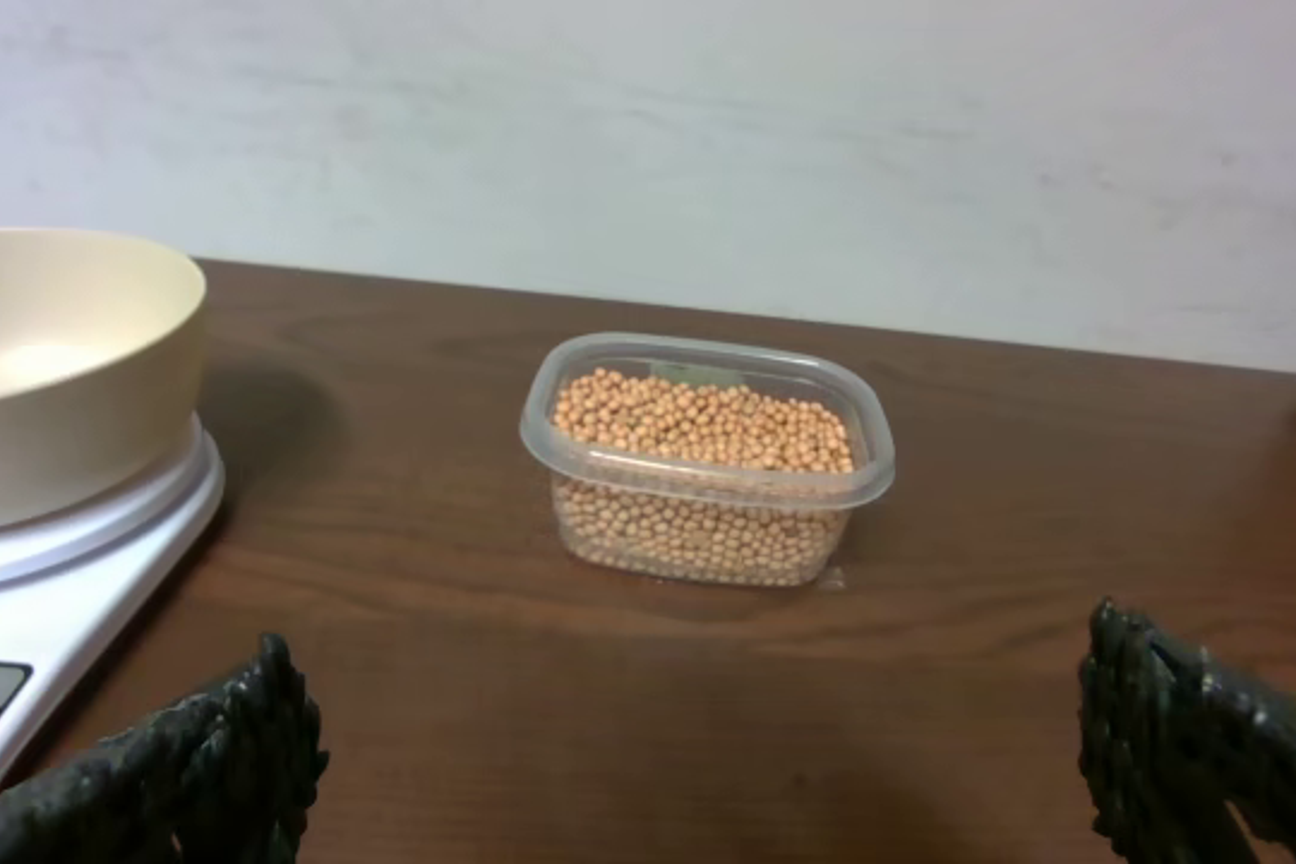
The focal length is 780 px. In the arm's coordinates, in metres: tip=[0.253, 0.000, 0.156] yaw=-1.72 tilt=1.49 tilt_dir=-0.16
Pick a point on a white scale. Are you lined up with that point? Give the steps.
White scale: at (37, 586)
Spot straight below the gripper: below the picture
Gap right in the picture: about -0.217 m
Gap up in the picture: about 0.145 m
Picture right, in the arm's axes = (cos(yaw), sin(yaw)) = (cos(-1.72), sin(-1.72)) = (-0.149, -0.989)
Picture up, in the arm's axes = (-sin(yaw), cos(yaw)) = (0.989, -0.149)
Move = gap right * picture right + gap up * picture up = -0.217 * (-0.149, -0.989) + 0.145 * (0.989, -0.149) = (0.176, 0.193) m
Goal = tip + move = (0.253, 0.000) + (0.176, 0.193) = (0.429, 0.193) m
Length of the move = sqrt(0.176^2 + 0.193^2) = 0.261 m
Lined up (within 0.02 m)? 0.261 >= 0.02, so no
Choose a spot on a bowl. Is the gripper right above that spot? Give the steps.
Bowl: at (56, 310)
Spot straight below the gripper: below the picture
Gap right in the picture: about -0.281 m
Gap up in the picture: about 0.268 m
Picture right, in the arm's axes = (cos(yaw), sin(yaw)) = (cos(-1.72), sin(-1.72)) = (-0.149, -0.989)
Picture up, in the arm's axes = (-sin(yaw), cos(yaw)) = (0.989, -0.149)
Move = gap right * picture right + gap up * picture up = -0.281 * (-0.149, -0.989) + 0.268 * (0.989, -0.149) = (0.307, 0.238) m
Goal = tip + move = (0.253, 0.000) + (0.307, 0.238) = (0.560, 0.238) m
Length of the move = sqrt(0.307^2 + 0.238^2) = 0.388 m
Lined up (within 0.02 m)? 0.388 >= 0.02, so no
